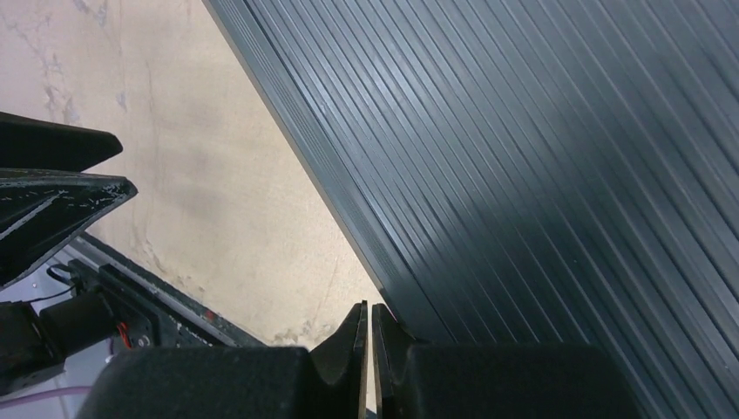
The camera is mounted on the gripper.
From this vantage point, how far off is the surface at (206, 234)?
A: 32.9 cm
B: 17.2 cm
Answer:
A
Tell me the distance between the surface at (380, 23) and the surface at (280, 181).
A: 25.7 cm
B: 37.3 cm
C: 17.7 cm
Answer:
C
camera distance: the surface at (126, 97) less than the surface at (23, 166)?
A: No
B: Yes
Answer:
A
what is distance of the surface at (280, 181) to the camera
A: 61.7 cm
B: 16.9 cm
C: 40.1 cm
D: 26.1 cm
Answer:
D
how far away is the surface at (200, 320) from the surface at (227, 257)
A: 10.3 cm
B: 16.8 cm
C: 6.4 cm
Answer:
A
Going by depth from the camera, is the surface at (227, 257) the nearer one relative to the surface at (200, 320)?
A: Yes
B: No
Answer:
A
How far away does the surface at (380, 23) sit from the point where this was shot?
A: 10.0 cm
B: 20.4 cm
C: 86.1 cm
D: 42.0 cm
Answer:
A
